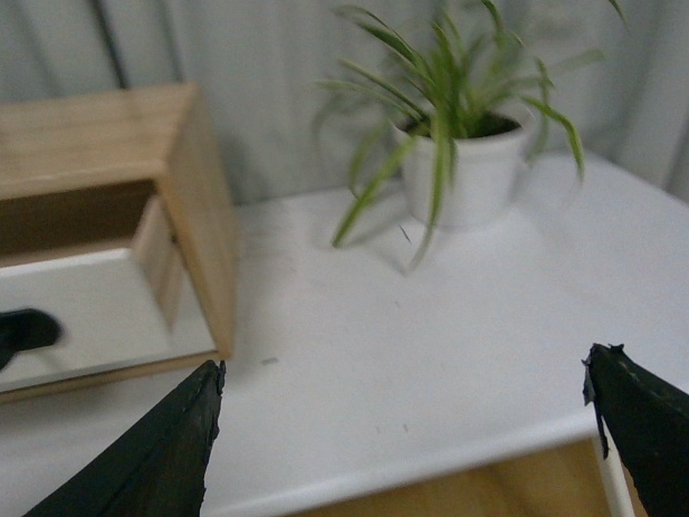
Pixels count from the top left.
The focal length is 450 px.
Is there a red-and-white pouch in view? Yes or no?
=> no
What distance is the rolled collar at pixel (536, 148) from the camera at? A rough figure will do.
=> I can't spot any rolled collar.
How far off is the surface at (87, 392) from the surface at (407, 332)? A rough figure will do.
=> 32 centimetres
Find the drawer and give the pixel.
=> (79, 319)
